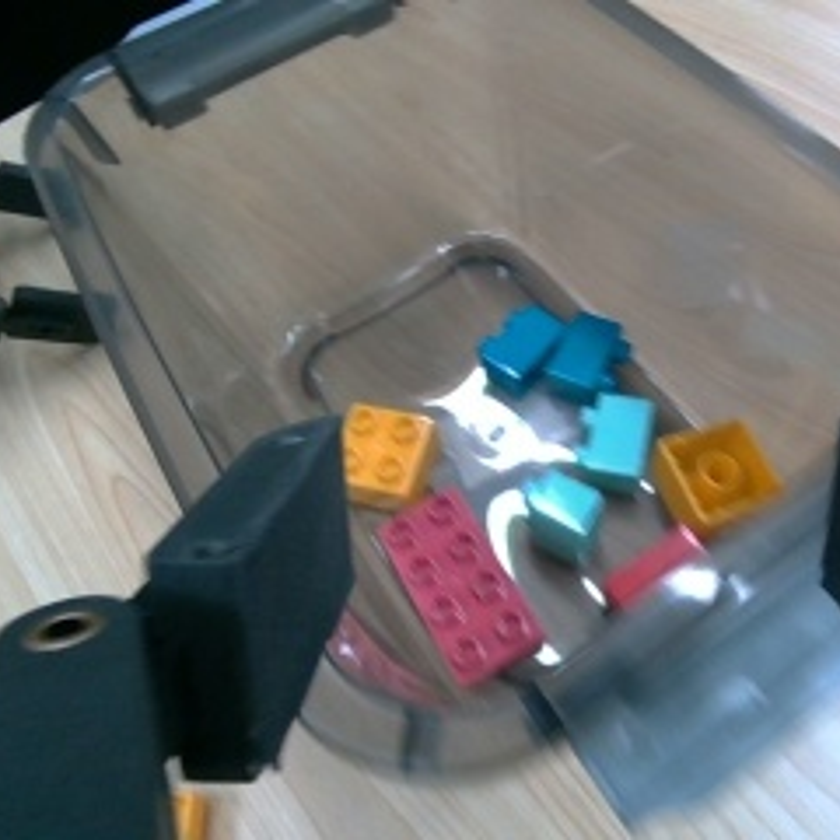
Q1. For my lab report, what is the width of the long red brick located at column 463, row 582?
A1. 3.1 centimetres

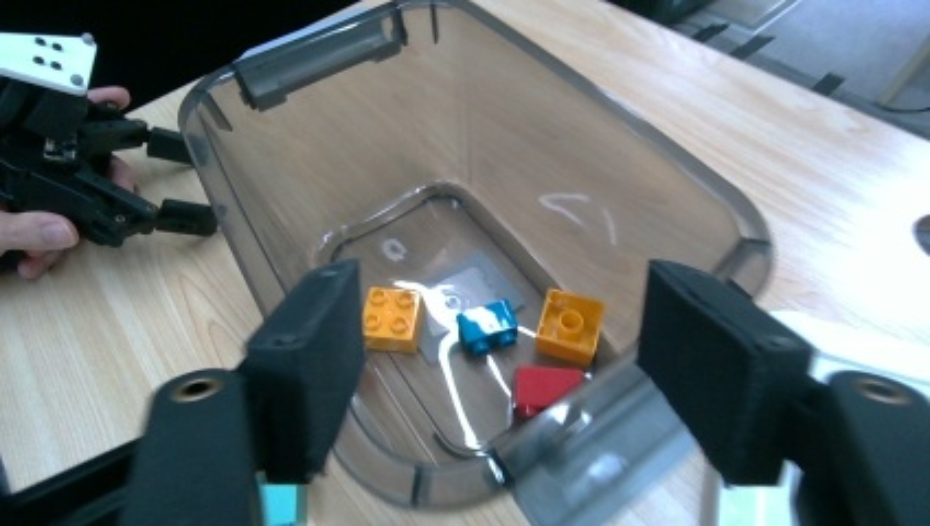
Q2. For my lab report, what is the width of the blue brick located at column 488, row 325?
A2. 2.4 centimetres

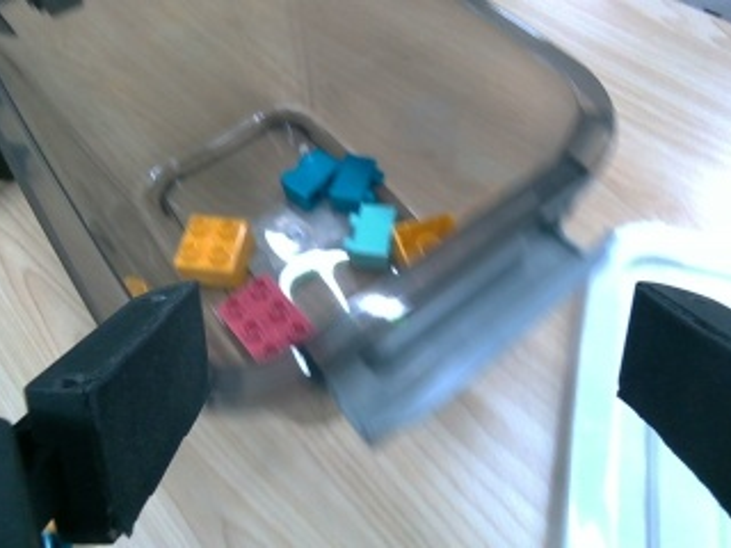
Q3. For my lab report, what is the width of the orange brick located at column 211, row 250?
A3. 3.6 centimetres

